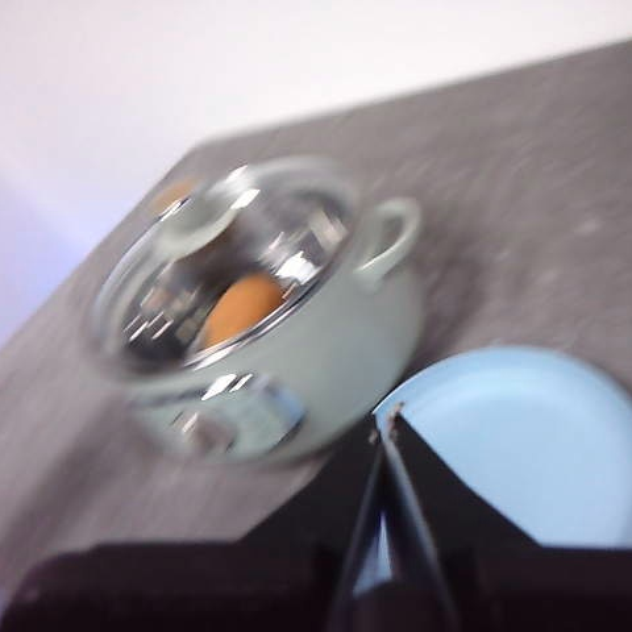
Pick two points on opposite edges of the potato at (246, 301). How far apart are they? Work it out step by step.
Real span ~ 7.0 cm
Edges: (203, 335), (275, 280)
Span in the image = sqrt((275 - 203)**2 + (335 - 280)**2) = 91 px
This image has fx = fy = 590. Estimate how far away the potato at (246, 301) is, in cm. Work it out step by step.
Depth = focal length * real span / span in the image = 590 * 7.0 / 91 = 45.4 cm
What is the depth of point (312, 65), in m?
0.895
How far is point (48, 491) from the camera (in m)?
0.564
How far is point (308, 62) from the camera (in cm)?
89.4
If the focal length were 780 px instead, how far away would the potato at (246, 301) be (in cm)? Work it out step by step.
Depth = focal length * real span / span in the image = 780 * 7.0 / 91 = 60.0 cm
